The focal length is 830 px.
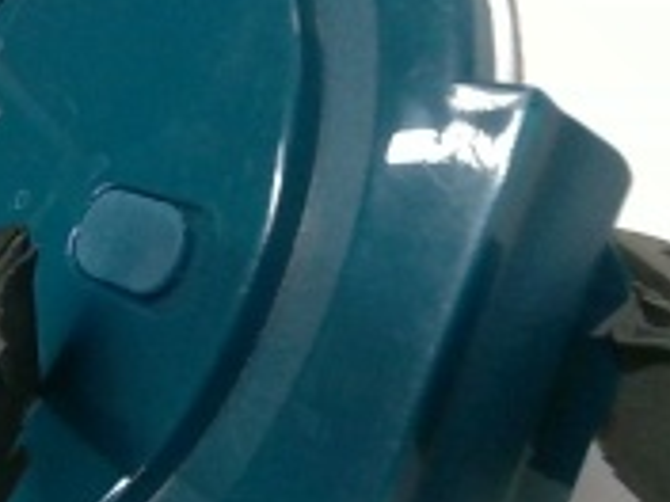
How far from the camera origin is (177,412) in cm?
7.4

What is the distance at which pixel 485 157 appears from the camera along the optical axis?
0.215ft

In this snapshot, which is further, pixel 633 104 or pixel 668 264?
pixel 633 104

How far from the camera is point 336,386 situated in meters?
0.076

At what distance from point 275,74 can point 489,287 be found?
3.2 centimetres

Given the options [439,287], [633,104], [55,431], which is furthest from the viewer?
[633,104]

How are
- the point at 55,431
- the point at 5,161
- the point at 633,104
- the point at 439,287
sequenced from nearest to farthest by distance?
the point at 439,287
the point at 55,431
the point at 5,161
the point at 633,104

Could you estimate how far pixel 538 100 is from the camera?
0.213 feet

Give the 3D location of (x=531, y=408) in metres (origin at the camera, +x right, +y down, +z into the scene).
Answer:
(0.016, 0.013, 0.069)

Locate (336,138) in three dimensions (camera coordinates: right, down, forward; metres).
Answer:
(0.000, -0.010, 0.075)

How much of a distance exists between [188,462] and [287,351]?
1.4 cm

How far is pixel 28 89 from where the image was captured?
12.3 cm

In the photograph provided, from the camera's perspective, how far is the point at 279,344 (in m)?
0.074

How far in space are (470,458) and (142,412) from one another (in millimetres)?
30

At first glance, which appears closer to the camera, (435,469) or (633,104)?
(435,469)

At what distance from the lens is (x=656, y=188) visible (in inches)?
5.48

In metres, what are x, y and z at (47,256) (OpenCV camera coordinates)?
(-0.035, 0.001, 0.098)

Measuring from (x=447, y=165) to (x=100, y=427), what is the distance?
1.69 inches

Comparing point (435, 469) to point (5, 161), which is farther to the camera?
point (5, 161)

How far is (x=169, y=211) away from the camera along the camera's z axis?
85mm

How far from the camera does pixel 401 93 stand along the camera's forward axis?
2.84 inches
